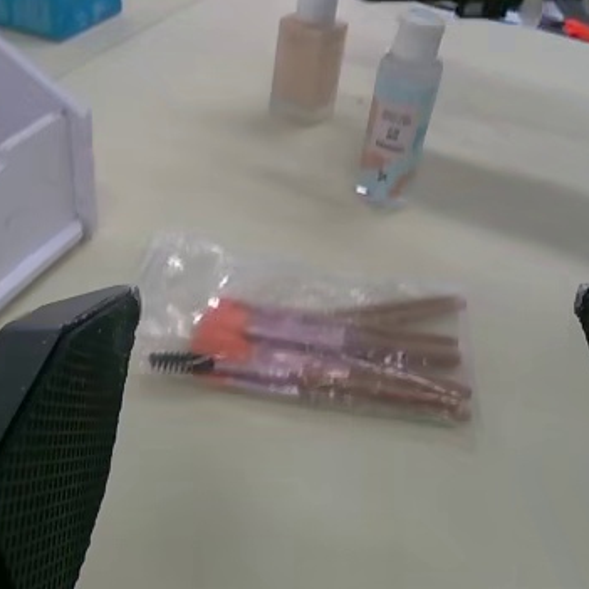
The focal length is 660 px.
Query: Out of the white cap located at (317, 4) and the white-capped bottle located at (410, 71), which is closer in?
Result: The white-capped bottle.
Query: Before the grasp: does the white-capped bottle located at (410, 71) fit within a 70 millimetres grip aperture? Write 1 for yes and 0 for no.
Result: 1
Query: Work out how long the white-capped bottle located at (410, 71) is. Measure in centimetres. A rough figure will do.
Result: 11 centimetres.
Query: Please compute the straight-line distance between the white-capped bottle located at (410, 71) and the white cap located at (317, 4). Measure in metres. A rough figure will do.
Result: 0.10 metres.
